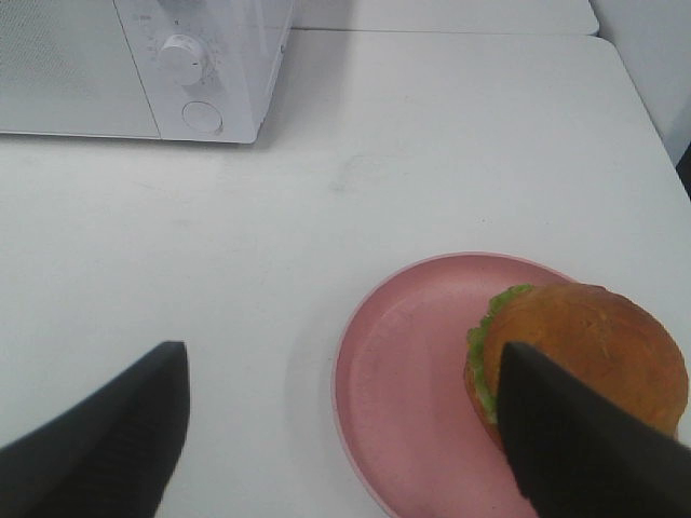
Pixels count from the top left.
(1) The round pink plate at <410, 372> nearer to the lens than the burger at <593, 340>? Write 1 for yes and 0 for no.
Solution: 0
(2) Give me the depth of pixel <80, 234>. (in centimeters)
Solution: Pixel <80, 234> sits about 46.8 cm away.
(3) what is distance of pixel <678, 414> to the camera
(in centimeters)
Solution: 26.7 cm or so.
